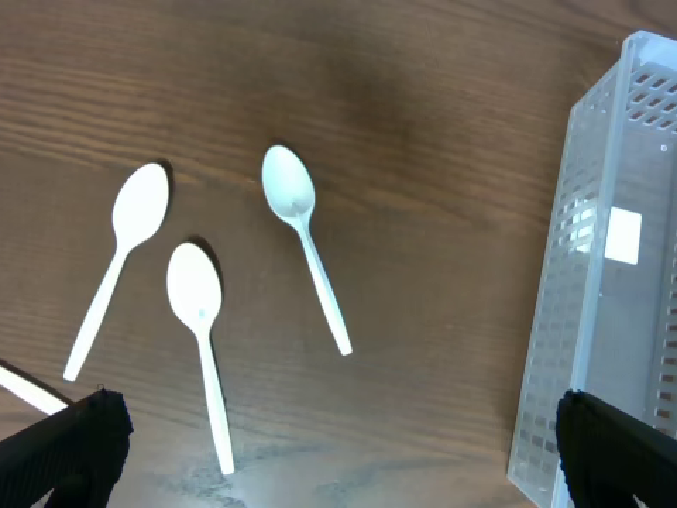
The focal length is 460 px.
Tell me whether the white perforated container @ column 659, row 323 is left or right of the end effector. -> For the white perforated container @ column 659, row 323, it's right.
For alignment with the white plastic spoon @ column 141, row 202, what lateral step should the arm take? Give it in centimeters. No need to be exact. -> Should be 15 cm left.
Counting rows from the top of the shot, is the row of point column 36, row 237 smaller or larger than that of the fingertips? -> The row number is smaller for point column 36, row 237.
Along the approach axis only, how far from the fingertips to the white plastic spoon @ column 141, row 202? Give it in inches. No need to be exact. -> It's 10 in.
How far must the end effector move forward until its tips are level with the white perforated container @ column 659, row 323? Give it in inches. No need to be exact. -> Roughly 10 in.
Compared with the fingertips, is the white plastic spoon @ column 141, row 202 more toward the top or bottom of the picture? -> The white plastic spoon @ column 141, row 202 is nearer the top of the picture than the fingertips.
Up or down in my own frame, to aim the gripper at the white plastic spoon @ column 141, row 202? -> It's down in the gripper's frame.
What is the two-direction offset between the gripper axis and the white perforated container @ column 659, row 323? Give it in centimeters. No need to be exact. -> Go 27 cm right and 14 cm down.
